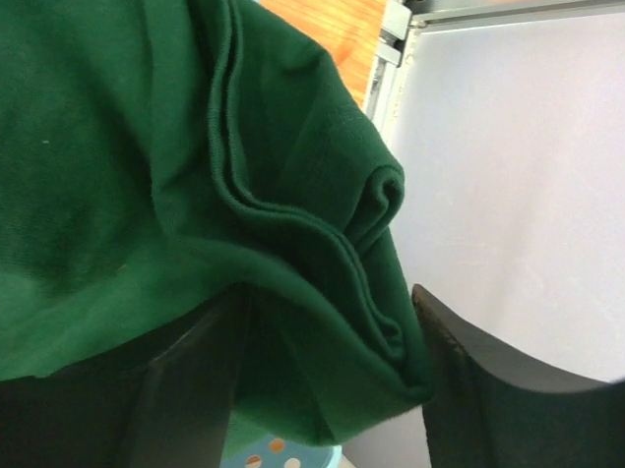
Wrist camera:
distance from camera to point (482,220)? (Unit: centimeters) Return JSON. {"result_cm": 28.4}
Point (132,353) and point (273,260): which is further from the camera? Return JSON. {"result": "point (273,260)"}
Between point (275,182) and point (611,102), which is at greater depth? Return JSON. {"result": "point (611,102)"}
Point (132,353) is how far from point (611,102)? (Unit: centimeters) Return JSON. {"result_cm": 26.5}
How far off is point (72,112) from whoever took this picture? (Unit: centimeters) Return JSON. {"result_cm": 13.8}
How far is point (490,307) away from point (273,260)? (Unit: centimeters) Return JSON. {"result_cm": 20.7}
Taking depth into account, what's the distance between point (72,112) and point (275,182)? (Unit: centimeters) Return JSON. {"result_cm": 6.7}
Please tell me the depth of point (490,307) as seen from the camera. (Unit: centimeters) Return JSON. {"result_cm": 27.7}
